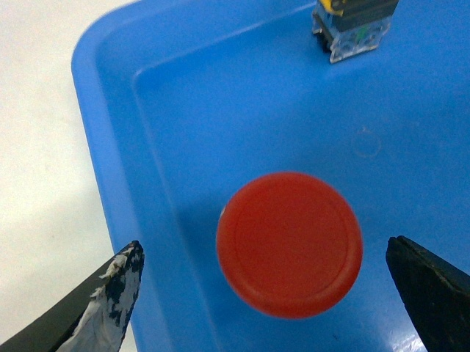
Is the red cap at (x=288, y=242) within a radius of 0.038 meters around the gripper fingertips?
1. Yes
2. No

1

